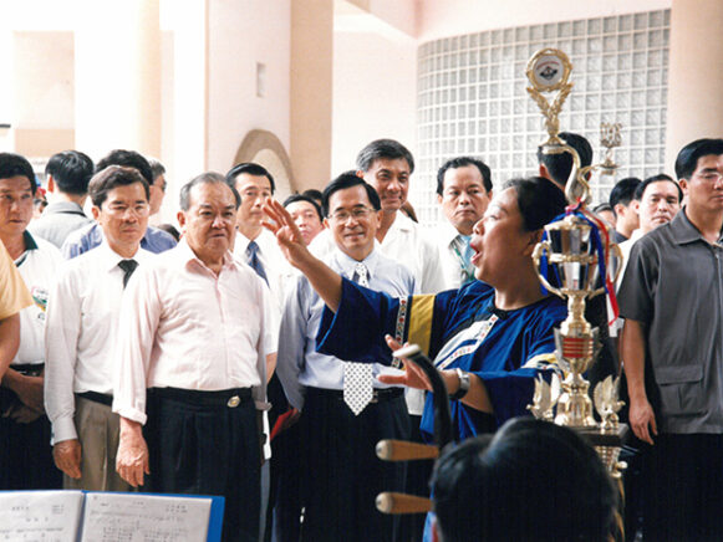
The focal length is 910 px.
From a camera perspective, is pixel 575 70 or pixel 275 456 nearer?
pixel 275 456

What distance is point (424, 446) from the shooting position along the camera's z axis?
1340 millimetres

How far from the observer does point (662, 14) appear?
9673 mm

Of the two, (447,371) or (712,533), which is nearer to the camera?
(447,371)

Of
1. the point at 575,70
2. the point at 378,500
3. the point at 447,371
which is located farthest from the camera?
the point at 575,70

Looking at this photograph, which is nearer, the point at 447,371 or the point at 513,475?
the point at 513,475

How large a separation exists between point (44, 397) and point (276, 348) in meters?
0.93

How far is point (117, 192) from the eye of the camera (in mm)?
3217

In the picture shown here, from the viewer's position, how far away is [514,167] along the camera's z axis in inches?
420

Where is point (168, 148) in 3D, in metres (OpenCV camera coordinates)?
(-2.41, -1.53, 11.32)

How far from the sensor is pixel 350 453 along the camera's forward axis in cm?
319

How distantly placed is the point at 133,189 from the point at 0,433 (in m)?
0.97

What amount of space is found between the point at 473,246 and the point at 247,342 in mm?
1116

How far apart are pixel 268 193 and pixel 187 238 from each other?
1.33 m

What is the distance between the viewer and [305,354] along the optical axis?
329 cm

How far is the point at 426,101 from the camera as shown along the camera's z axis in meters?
11.4

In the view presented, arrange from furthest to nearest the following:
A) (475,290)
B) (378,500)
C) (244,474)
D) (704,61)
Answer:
(704,61)
(244,474)
(475,290)
(378,500)

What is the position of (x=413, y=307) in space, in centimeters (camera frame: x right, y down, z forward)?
(14, 10, 238)

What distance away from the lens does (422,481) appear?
3375 mm

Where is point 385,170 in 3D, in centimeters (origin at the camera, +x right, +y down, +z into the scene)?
(10, -44, 397)

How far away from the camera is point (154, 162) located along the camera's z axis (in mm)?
4694

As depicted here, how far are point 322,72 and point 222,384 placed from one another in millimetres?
6708

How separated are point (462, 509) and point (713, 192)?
2597 millimetres
